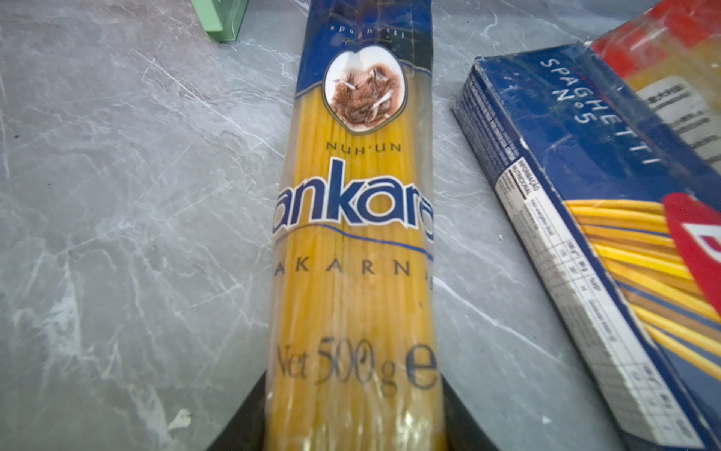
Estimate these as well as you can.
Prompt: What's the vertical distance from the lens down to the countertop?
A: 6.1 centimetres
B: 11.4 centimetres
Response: B: 11.4 centimetres

